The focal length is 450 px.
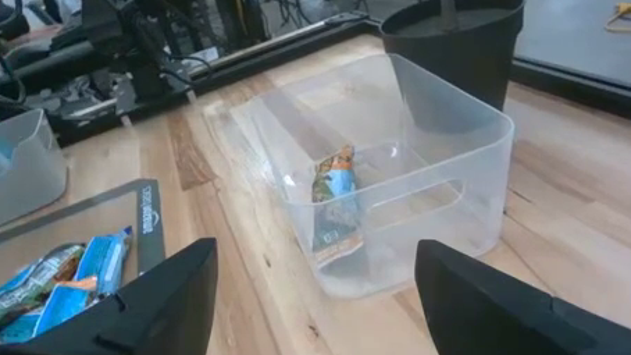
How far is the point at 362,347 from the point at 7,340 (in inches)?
9.63

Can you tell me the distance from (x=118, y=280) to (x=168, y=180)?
17.0cm

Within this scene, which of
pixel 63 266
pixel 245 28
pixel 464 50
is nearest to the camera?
pixel 63 266

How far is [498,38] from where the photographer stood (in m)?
0.380

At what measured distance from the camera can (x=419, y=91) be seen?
0.383 m

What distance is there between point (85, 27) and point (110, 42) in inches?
1.50

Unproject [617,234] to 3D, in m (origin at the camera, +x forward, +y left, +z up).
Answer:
(0.288, -0.182, -0.034)

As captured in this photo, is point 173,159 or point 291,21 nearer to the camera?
point 173,159

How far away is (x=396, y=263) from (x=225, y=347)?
11.8 cm

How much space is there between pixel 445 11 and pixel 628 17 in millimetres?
3324

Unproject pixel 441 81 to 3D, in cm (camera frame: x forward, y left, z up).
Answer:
(33.7, -9.1, 7.0)

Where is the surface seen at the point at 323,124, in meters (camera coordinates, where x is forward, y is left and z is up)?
(0.513, -0.007, 0.060)

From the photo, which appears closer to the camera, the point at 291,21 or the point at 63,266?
the point at 63,266

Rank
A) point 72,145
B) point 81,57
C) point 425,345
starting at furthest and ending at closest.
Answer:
1. point 81,57
2. point 72,145
3. point 425,345

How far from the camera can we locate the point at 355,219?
9.85 inches

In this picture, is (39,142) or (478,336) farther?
(39,142)

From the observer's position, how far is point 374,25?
0.762 metres

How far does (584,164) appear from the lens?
0.350 m

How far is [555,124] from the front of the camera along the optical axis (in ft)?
1.333

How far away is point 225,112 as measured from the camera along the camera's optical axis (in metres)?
0.624

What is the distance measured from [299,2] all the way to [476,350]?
3.682m

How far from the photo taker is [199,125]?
601 millimetres

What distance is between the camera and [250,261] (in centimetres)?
34.1
